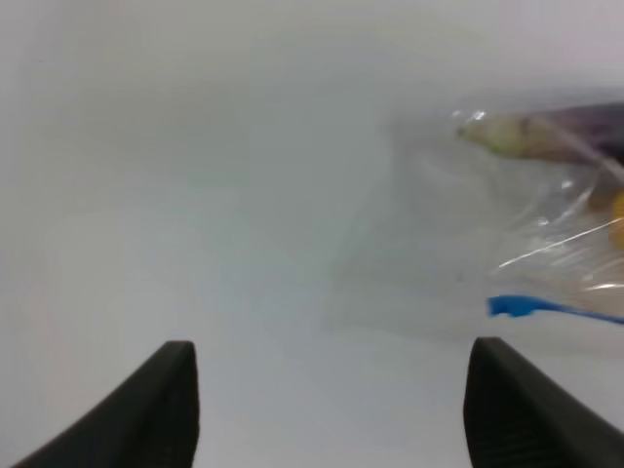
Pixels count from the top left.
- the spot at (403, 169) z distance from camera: 36.7 centimetres
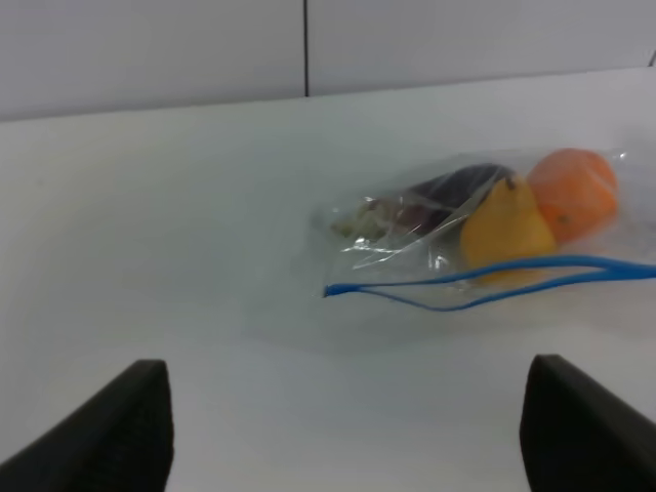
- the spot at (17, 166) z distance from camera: 59.9 centimetres
